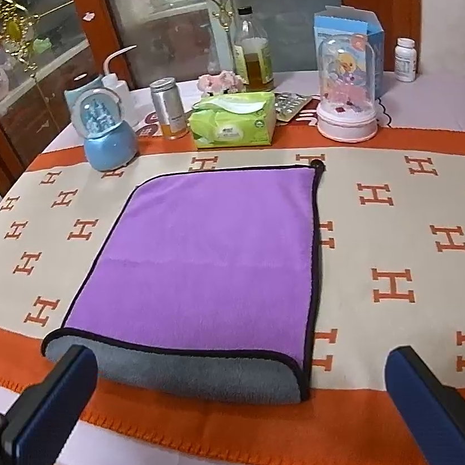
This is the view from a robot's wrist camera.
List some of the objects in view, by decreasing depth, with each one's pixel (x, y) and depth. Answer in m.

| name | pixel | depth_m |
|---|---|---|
| pill blister pack | [287, 105] | 0.643 |
| white squeeze bottle | [252, 54] | 0.642 |
| white squeeze bottle | [110, 81] | 0.631 |
| white pill bottle | [405, 51] | 0.623 |
| silver can | [167, 102] | 0.580 |
| blue snow globe | [110, 141] | 0.556 |
| blue cardboard box | [334, 21] | 0.530 |
| green tissue pack | [240, 119] | 0.525 |
| purple towel | [205, 285] | 0.387 |

